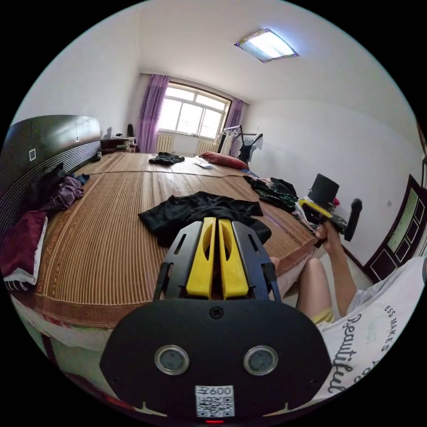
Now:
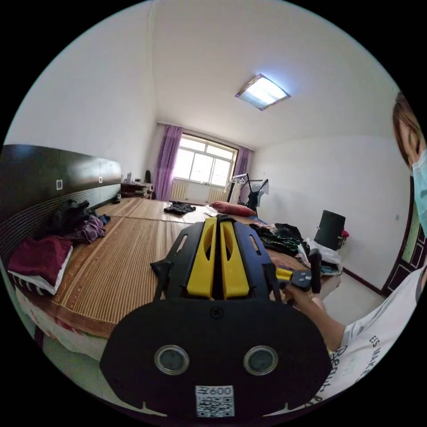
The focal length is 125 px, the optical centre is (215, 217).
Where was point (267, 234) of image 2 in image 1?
[264, 187]
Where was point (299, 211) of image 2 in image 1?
[291, 171]
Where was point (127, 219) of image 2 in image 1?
[108, 174]
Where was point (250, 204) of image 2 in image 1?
[241, 158]
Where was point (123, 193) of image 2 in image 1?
[104, 150]
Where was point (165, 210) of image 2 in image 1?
[150, 161]
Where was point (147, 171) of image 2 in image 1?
[130, 124]
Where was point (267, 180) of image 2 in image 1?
[261, 134]
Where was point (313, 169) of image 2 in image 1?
[312, 131]
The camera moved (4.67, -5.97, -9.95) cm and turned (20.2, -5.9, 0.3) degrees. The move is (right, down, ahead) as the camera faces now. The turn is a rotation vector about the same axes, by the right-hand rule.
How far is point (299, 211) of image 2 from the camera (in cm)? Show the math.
Same point in image 1: (291, 171)
Lens distortion: too large to triangulate
Depth by eye: about 298.3 cm
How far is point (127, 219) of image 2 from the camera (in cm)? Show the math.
Same point in image 1: (108, 174)
Lens distortion: too large to triangulate
Depth by eye: about 99.3 cm
